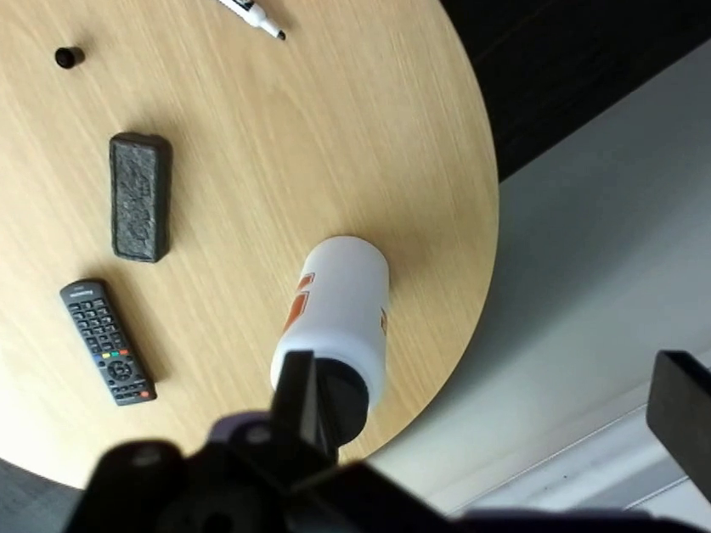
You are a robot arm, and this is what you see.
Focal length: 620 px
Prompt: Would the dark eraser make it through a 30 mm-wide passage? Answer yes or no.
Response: No

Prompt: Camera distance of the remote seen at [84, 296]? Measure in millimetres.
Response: Approx. 654 mm

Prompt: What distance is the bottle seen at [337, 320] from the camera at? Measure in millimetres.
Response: Approx. 483 mm

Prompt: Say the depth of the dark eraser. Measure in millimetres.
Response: Approx. 579 mm

